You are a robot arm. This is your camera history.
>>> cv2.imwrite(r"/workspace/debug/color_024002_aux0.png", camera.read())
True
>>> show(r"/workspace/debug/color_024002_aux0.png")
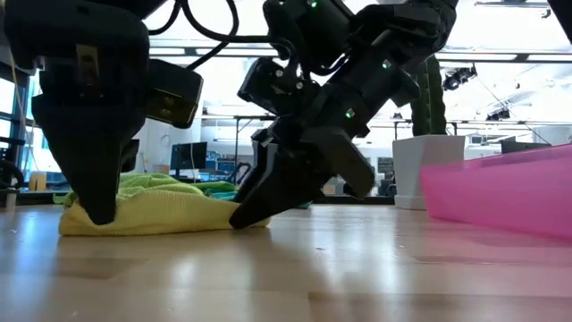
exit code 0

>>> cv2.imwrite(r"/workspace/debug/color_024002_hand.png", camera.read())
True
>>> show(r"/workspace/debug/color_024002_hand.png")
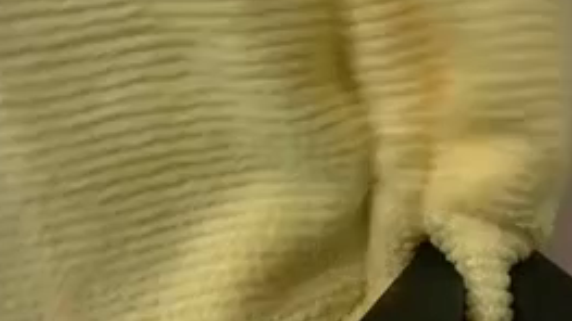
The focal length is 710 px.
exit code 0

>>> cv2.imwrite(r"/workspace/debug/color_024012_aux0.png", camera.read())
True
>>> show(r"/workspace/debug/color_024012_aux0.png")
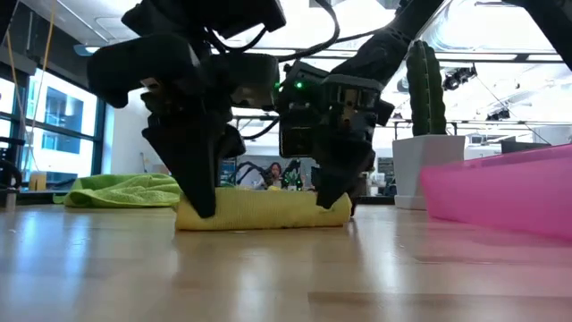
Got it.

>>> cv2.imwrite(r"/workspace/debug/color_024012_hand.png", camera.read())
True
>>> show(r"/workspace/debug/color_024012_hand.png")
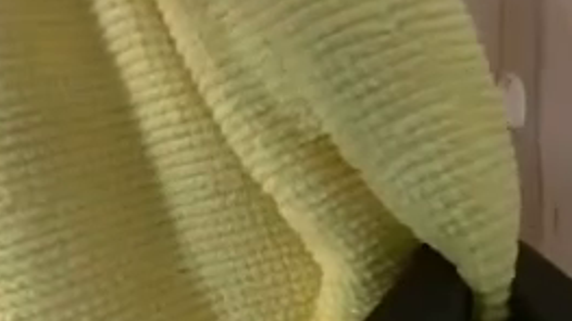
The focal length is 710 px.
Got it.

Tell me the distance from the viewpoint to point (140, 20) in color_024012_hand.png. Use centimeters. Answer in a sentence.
The range from the camera to point (140, 20) in color_024012_hand.png is 10.0 centimetres.
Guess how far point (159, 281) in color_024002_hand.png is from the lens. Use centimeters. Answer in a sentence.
Measured from the camera, point (159, 281) in color_024002_hand.png is 10.4 centimetres away.
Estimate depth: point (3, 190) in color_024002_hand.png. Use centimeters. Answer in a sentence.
In camera coordinates, point (3, 190) in color_024002_hand.png has a depth of 9.8 centimetres.
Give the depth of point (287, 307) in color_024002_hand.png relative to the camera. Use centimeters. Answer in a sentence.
From where the picture was taken, point (287, 307) in color_024002_hand.png is about 10.2 centimetres away.
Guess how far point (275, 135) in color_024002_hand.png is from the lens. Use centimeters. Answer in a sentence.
Point (275, 135) in color_024002_hand.png appears at a camera distance of 9.9 centimetres.
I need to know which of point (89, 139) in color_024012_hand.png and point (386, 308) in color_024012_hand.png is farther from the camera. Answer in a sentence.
For point (89, 139) in color_024012_hand.png versus point (386, 308) in color_024012_hand.png, the deeper object is point (89, 139) in color_024012_hand.png.
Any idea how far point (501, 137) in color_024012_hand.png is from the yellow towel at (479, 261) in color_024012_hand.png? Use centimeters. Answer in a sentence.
The distance from point (501, 137) in color_024012_hand.png to the yellow towel at (479, 261) in color_024012_hand.png is 1.6 centimetres.
